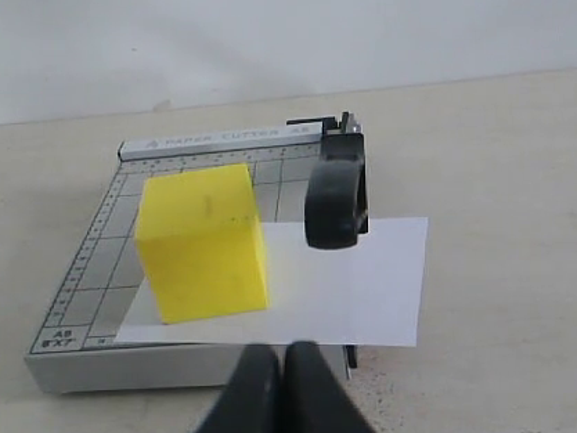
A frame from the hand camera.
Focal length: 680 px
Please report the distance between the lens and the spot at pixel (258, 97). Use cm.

About 67.0 cm.

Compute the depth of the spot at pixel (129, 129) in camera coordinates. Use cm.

About 66.4 cm.

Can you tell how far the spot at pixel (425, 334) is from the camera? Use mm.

About 396 mm.

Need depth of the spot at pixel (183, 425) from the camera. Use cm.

About 37.0 cm.

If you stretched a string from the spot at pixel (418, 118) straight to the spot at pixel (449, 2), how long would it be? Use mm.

About 105 mm.

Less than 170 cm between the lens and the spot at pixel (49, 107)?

Yep.

